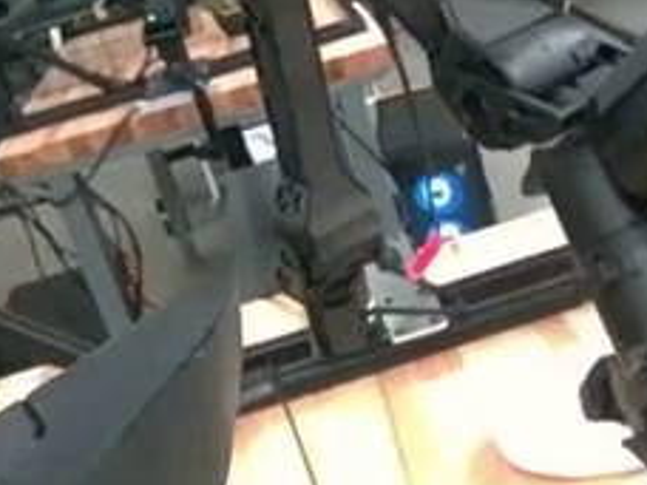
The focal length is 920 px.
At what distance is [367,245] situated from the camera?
755 mm

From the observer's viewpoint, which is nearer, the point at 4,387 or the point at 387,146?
the point at 4,387

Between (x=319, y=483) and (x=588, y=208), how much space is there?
347mm

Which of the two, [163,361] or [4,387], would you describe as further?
[4,387]

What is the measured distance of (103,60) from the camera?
2108mm

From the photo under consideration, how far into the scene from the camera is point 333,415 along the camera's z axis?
0.758m

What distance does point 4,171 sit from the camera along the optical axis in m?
1.790

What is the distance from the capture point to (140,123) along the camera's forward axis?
69.79 inches

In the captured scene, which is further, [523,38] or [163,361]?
[523,38]

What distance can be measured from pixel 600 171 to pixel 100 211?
5.329 feet

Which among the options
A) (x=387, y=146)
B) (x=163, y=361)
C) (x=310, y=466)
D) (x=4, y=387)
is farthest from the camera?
(x=387, y=146)

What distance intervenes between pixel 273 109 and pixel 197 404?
1.964 ft

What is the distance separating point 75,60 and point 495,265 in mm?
1554

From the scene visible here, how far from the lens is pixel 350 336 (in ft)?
2.597

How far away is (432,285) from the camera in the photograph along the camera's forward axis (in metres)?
0.854

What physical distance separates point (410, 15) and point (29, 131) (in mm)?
1511

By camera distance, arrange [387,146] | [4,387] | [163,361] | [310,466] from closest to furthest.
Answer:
1. [163,361]
2. [310,466]
3. [4,387]
4. [387,146]

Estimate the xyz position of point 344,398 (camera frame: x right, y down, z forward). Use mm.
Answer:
(19, 127, 777)

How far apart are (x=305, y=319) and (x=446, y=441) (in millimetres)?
225

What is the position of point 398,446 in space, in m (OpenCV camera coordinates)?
(0.057, 0.151, 0.702)

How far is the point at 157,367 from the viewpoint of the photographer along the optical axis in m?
0.084

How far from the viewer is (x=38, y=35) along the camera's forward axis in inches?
86.24

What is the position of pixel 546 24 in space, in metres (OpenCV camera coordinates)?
(0.111, -0.108, 0.445)
